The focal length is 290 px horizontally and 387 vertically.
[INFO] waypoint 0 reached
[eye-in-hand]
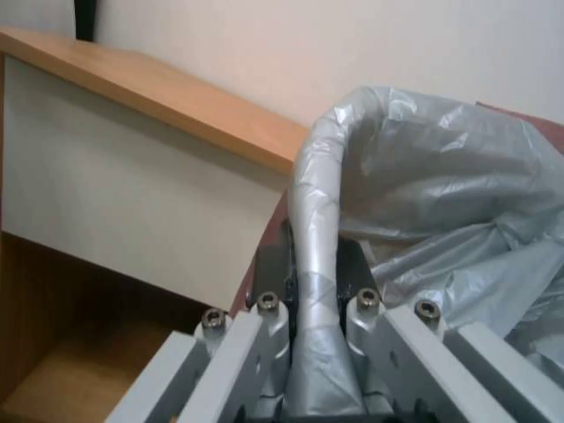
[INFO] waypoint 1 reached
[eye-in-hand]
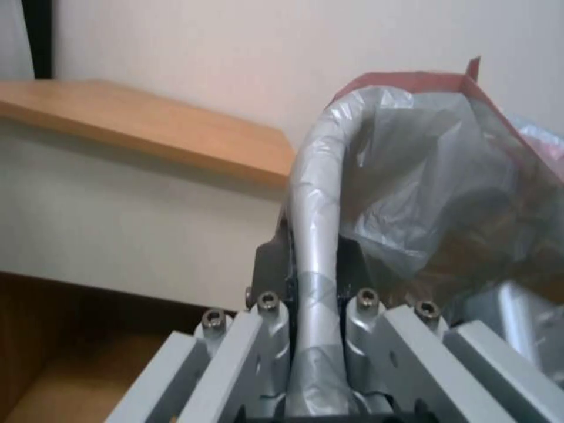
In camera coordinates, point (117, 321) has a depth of 25.4 inches.
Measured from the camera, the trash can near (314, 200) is 4.7 inches away.
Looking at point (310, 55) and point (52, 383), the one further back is point (310, 55).
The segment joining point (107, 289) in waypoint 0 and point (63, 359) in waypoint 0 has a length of 5.9 inches.
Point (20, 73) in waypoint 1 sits 20.1 inches from the camera.
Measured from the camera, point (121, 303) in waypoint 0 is 23.9 inches away.
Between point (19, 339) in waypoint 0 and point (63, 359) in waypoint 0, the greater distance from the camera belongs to point (63, 359) in waypoint 0.
